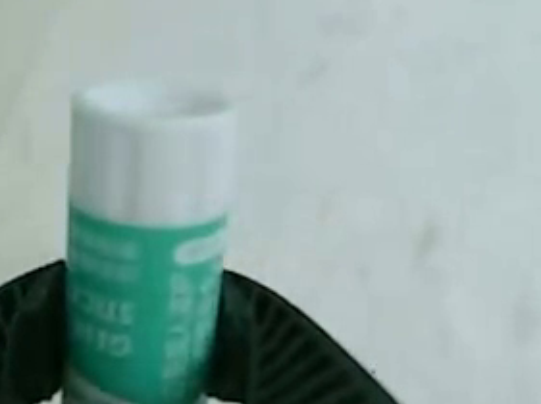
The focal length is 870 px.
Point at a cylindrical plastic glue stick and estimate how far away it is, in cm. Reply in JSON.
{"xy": [141, 337], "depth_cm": 12.2}
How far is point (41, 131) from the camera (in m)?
0.264
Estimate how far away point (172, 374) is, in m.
0.123
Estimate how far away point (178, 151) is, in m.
0.116
